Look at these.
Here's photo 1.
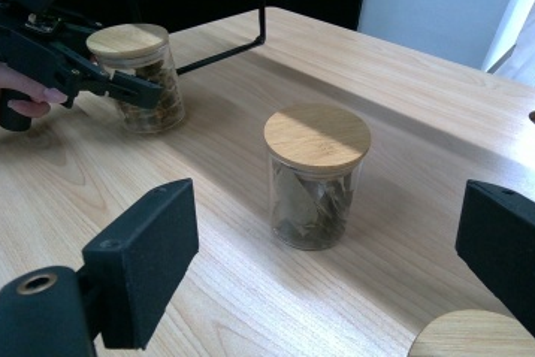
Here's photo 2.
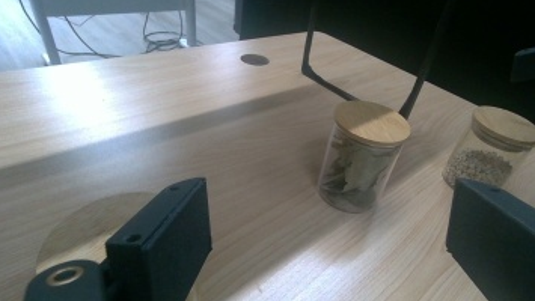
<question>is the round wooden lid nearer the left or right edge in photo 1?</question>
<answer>left</answer>
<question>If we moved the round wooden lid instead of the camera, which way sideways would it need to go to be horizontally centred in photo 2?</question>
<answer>left</answer>
